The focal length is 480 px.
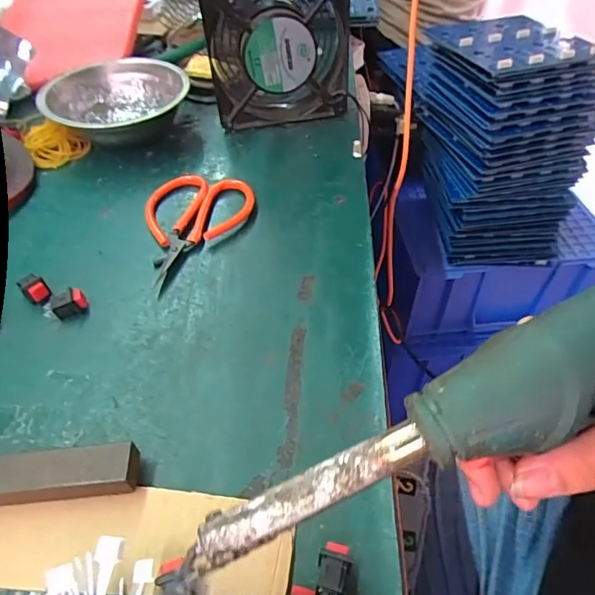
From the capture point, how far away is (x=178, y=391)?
26.3cm

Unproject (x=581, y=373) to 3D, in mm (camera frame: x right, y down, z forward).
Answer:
(91, 24, 153)

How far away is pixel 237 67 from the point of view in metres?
0.457

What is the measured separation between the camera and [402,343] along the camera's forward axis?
895 mm

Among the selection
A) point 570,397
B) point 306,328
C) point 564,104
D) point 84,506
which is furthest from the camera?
point 564,104

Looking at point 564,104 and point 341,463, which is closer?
point 341,463

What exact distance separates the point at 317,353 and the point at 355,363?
2.2cm

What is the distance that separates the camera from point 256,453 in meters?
0.237

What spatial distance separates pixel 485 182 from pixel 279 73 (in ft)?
1.179

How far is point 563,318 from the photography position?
15.9 cm

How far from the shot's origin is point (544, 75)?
58.0 cm

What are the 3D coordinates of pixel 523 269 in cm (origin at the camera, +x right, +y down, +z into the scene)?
(36.1, -4.5, 76.4)

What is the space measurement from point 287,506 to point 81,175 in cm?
34.9

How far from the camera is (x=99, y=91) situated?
1.531ft

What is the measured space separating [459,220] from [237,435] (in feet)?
1.828

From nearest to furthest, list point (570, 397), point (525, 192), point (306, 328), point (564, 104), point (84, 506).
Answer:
point (570, 397) < point (84, 506) < point (306, 328) < point (564, 104) < point (525, 192)

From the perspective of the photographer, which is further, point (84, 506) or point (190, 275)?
point (190, 275)

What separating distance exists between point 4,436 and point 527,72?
63.4 cm

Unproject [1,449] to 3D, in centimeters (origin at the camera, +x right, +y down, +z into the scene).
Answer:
(-15.0, 7.7, 24.2)

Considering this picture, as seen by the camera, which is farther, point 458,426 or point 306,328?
point 306,328

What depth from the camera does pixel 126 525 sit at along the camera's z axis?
21.4 cm

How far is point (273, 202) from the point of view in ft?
1.226

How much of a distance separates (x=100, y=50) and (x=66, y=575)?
0.479 meters
